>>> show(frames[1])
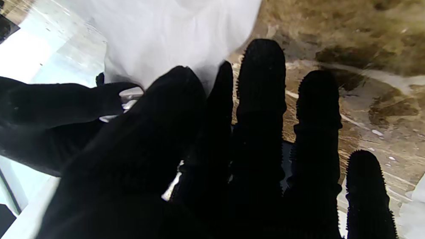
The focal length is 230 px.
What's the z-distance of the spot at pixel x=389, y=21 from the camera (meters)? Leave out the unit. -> 0.062
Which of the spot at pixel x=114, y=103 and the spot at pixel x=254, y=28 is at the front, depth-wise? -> spot at pixel x=254, y=28
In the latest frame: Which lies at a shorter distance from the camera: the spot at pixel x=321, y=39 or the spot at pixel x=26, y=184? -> spot at pixel x=321, y=39
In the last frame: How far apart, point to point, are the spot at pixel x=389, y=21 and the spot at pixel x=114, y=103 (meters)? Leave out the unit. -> 0.155
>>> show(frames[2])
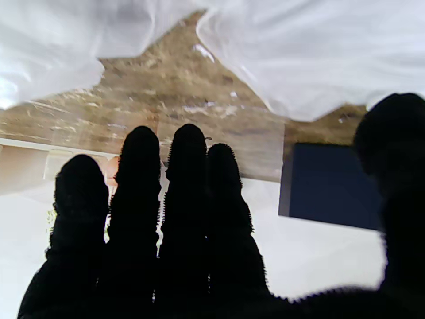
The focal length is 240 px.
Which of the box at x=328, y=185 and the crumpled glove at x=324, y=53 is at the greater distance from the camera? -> box
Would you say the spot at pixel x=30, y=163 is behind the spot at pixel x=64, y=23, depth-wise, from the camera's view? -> yes
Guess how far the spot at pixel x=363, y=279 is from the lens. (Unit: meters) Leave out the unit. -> 0.587
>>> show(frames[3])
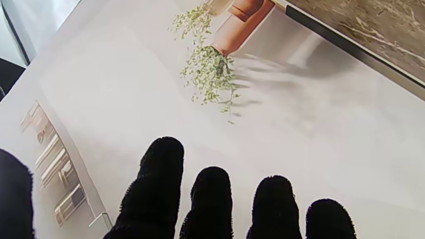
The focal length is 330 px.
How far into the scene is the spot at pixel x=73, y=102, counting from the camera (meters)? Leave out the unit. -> 1.032
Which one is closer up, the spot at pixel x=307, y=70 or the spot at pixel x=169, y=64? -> spot at pixel x=307, y=70
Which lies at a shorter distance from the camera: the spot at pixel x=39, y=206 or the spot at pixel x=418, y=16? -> spot at pixel x=418, y=16
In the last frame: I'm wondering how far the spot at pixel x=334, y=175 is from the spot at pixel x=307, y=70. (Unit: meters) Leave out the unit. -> 0.203
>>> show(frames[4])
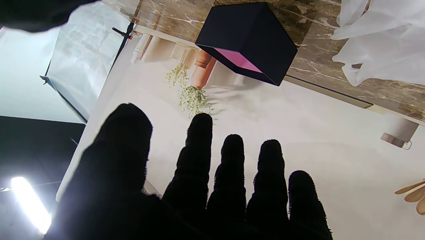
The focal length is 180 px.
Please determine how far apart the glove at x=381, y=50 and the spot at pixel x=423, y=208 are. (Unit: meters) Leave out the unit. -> 0.441
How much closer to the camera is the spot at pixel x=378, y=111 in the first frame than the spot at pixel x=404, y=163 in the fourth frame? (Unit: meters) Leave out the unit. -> 0.325
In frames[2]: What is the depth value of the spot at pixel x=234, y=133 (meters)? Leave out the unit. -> 0.258
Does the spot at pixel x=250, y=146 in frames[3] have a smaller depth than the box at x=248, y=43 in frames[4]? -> no
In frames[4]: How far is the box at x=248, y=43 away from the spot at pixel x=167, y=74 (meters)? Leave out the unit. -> 0.674
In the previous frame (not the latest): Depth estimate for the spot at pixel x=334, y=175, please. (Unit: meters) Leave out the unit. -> 0.585
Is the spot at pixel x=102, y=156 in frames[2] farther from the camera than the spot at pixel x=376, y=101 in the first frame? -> yes
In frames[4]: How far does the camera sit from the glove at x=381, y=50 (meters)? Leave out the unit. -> 0.195
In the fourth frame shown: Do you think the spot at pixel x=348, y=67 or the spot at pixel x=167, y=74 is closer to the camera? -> spot at pixel x=348, y=67
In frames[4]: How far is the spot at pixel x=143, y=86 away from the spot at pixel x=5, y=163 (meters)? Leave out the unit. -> 2.430
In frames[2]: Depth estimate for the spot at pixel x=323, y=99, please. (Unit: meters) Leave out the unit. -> 0.166
